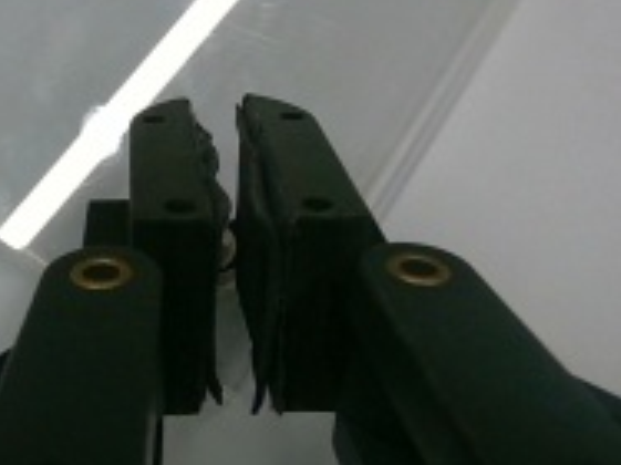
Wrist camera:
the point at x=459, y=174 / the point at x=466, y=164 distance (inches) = 0.1
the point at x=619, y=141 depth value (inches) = 6.0
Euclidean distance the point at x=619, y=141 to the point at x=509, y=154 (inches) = 0.8
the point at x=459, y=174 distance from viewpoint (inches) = 5.7
